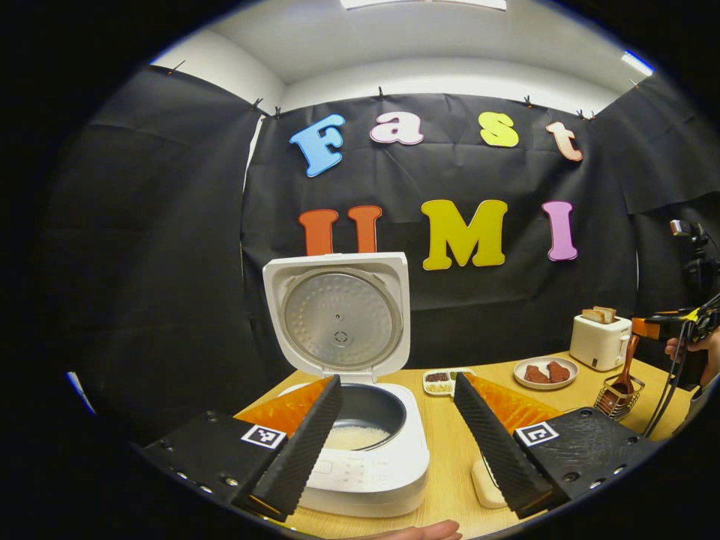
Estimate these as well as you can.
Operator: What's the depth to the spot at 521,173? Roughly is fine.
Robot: 709 millimetres
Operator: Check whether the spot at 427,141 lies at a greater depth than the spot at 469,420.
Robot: yes
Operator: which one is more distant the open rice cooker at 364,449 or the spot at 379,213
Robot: the spot at 379,213
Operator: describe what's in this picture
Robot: A gripper reaches over a wooden table with an open white rice cooker, a plate of brown food and a toaster, in front of a black curtain with colorful letters on it.
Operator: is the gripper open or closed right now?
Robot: it's open
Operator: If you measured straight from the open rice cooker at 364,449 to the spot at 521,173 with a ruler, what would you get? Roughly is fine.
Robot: 1040 millimetres
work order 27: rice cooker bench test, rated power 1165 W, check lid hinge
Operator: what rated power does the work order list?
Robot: The work order lists a rated power of 1165 W.
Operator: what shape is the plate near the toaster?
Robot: The plate is round.
